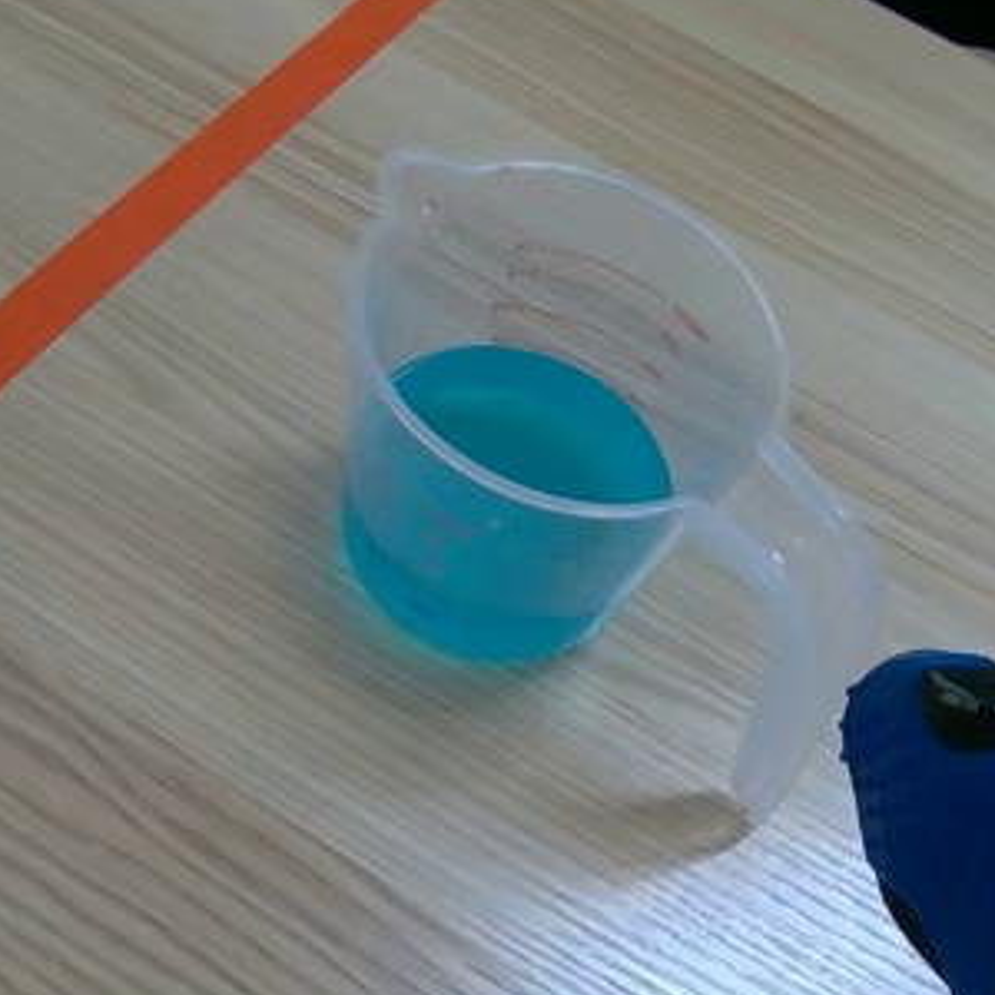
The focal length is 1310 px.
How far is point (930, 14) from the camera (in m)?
0.64
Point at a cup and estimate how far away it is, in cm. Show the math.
Pixel: (568, 356)
Endpoints: (489, 659), (716, 238)
Size in pixels = √((716 − 489)² + (659 − 238)²) = 478 px
Actual size ≈ 10.8 cm
Distance from the camera = focal length × actual size / size in pixels = 1310 × 10.8 / 478 = 29.6 cm
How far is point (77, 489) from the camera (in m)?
0.33
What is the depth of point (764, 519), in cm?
26.0
